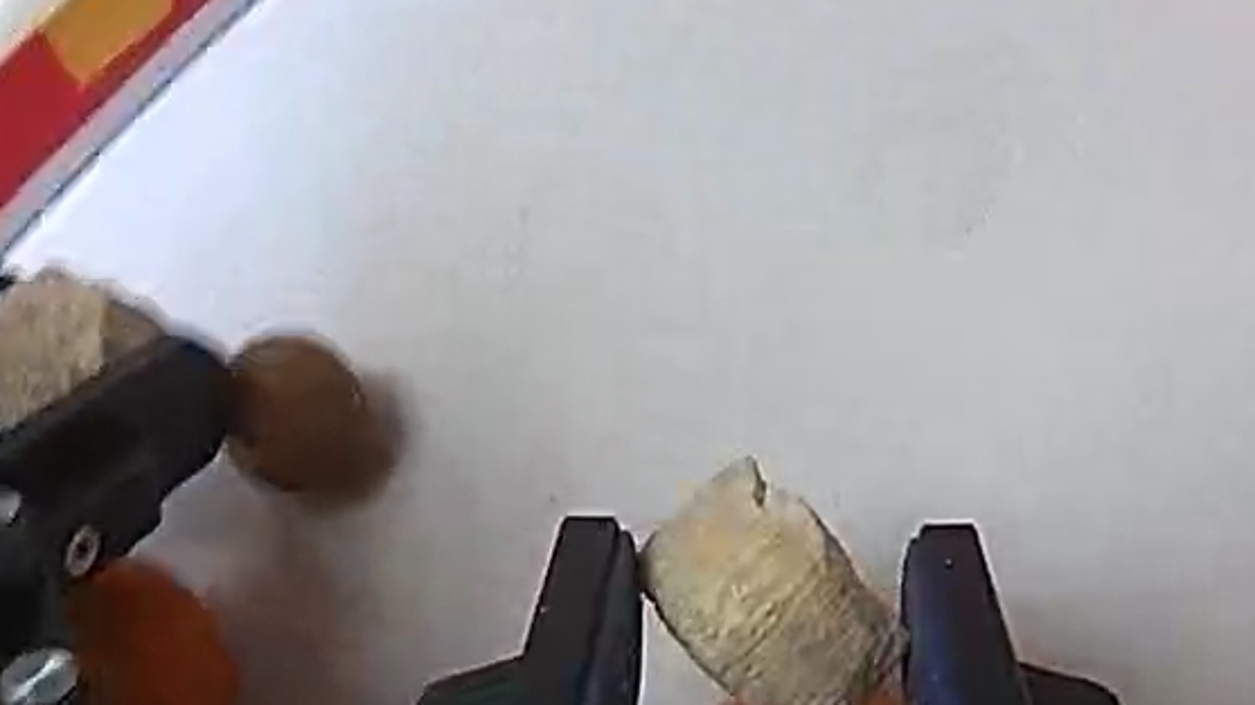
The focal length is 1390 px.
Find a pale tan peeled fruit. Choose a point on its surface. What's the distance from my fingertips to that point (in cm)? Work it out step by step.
Where the fingertips would meet: at (780, 584), depth ~ 12.9 cm
Pale tan peeled fruit: at (753, 584), depth ~ 11.5 cm
Ahead = object depth - fingertip depth = 11.5 - 12.9 = -1.4 cm
Right of the fingertips ~ -0.2 cm
Down from the fingertips ~ -0.4 cm
Straight-line distance = sqrt(ahead**2 + right**2 + down**2) = sqrt((-1.4)**2 + (-0.2)**2 + (-0.4)**2) = 1.5 cm
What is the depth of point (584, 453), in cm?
18.4
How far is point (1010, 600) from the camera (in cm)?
16.2
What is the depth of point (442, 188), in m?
0.22
